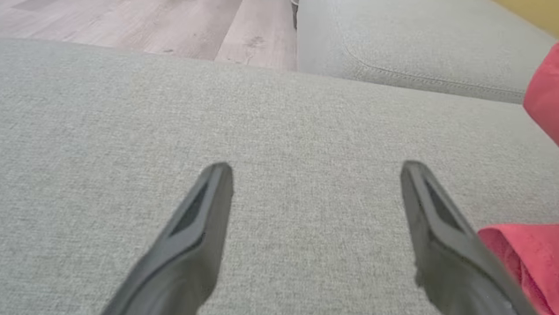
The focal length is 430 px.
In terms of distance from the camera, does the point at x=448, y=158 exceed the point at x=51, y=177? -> Yes.
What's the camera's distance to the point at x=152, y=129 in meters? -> 0.294
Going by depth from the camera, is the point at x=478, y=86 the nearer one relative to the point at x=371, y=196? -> No.
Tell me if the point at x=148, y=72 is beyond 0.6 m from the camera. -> No.
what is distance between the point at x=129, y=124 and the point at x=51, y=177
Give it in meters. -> 0.067
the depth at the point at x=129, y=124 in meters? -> 0.297
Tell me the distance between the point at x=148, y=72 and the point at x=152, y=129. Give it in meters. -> 0.108
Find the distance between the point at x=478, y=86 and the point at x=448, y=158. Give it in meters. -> 0.365
